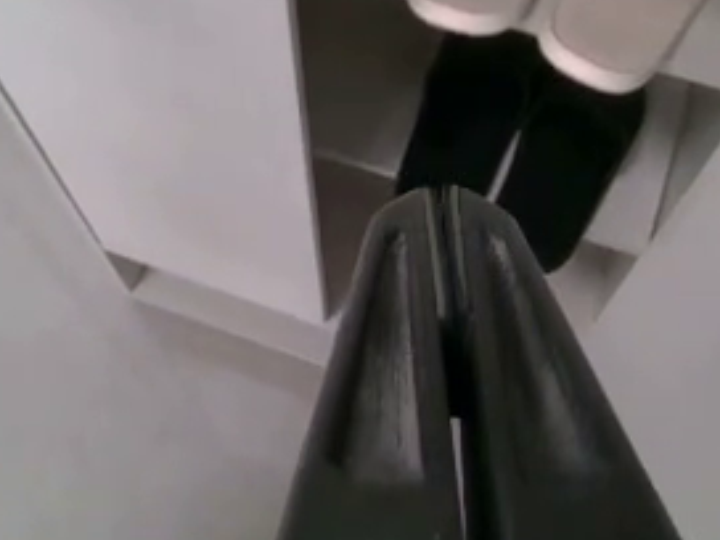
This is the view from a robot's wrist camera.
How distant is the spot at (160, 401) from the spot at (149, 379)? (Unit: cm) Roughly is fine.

Around 3 cm.

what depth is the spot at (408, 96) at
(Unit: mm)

The depth is 801 mm.

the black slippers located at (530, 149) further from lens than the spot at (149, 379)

nope

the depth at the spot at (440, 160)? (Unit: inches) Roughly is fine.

About 29 in from the camera.

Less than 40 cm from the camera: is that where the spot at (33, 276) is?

nope

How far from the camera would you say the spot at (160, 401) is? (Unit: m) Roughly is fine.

1.01 m or so.

